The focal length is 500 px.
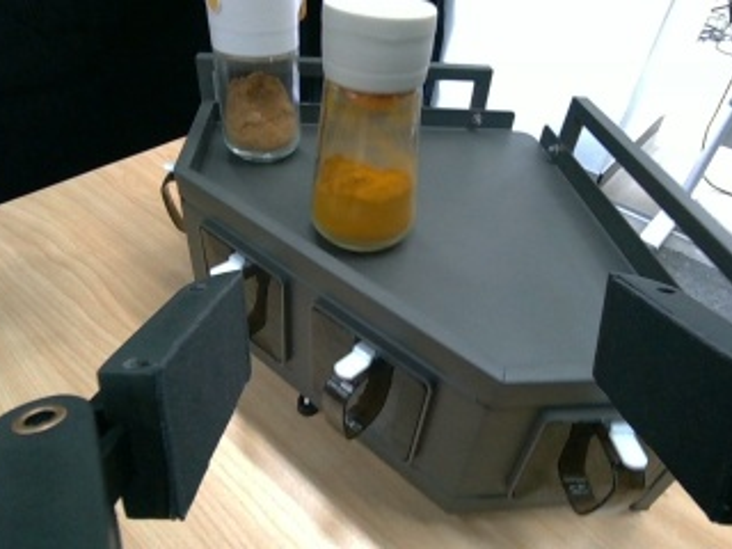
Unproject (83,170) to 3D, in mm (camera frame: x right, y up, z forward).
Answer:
(-706, 261, 1259)

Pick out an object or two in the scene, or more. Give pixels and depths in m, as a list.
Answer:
- raised rail (673, 207): 0.265 m
- dark five-sided rack (536, 264): 0.293 m

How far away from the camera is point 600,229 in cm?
32.2

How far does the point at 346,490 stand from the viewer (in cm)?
31.2

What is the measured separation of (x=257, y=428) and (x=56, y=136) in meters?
1.131

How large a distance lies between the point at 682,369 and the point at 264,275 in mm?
237

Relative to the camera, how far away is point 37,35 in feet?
3.435

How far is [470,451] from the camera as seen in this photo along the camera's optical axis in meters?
0.238

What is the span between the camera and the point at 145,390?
66 mm

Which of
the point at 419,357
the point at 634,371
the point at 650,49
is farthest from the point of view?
the point at 650,49

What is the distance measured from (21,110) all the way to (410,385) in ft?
3.979

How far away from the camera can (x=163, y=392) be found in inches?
2.63

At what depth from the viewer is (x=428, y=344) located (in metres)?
0.220

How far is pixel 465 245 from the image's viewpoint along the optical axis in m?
0.303

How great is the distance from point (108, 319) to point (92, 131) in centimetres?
101.5

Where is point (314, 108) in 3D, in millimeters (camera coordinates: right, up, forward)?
(-43, 138, 416)

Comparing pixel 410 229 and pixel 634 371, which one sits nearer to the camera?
pixel 634 371

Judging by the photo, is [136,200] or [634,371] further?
[136,200]
